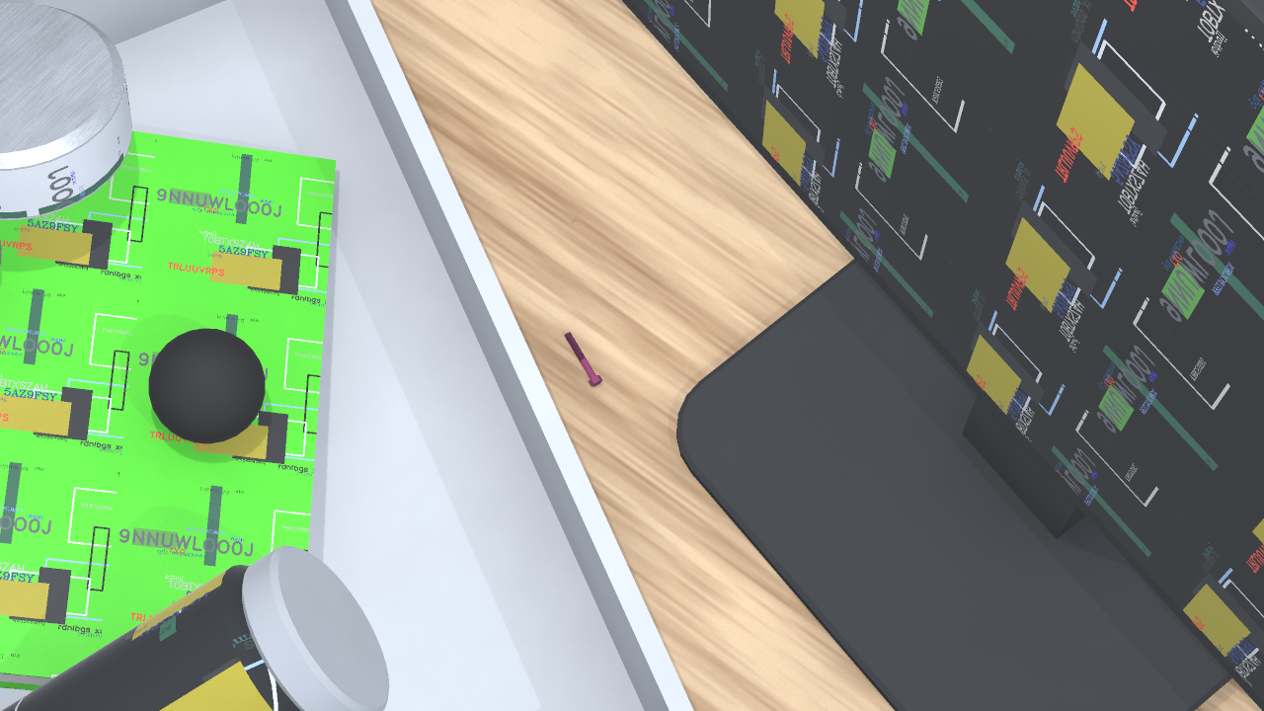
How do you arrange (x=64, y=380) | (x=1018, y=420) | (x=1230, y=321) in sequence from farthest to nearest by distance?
(x=64, y=380), (x=1018, y=420), (x=1230, y=321)

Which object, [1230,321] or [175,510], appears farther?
[175,510]

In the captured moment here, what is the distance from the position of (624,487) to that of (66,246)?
0.235 metres

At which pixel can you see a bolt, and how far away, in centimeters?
(584, 360), 104.6 centimeters

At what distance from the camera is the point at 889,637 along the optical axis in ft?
3.293

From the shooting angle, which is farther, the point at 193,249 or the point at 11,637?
the point at 193,249

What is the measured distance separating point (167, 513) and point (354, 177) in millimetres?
177

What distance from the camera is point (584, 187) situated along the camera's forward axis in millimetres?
1072

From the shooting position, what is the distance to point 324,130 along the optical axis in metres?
1.078

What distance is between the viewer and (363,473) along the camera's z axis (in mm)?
1033

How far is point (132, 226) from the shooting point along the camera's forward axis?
102.1 centimetres

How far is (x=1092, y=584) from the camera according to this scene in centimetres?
100.9

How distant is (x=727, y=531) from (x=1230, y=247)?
38.2 centimetres

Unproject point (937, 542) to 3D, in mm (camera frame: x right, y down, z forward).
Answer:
(118, 72, 1015)

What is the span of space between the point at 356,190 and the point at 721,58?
201 mm

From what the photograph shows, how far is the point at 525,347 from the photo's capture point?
0.925 metres

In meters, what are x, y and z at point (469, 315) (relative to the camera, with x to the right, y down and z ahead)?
(-0.064, -0.016, 1.035)

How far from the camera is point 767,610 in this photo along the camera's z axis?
3.339ft
